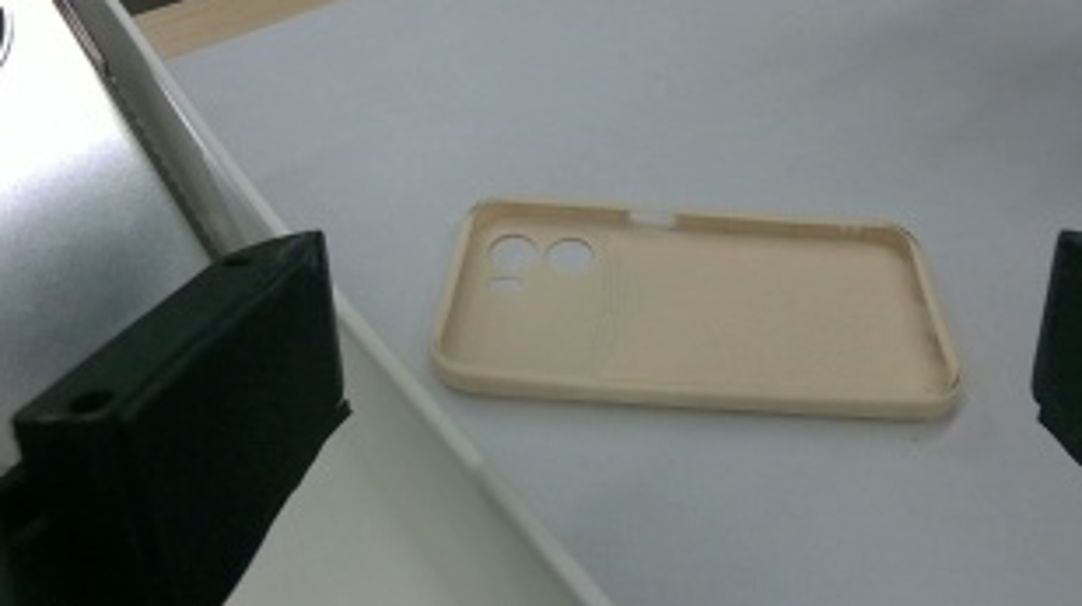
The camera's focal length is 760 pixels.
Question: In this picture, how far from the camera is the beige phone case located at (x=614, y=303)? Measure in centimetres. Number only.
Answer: 26

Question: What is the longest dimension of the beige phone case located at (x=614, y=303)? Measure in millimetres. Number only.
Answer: 170

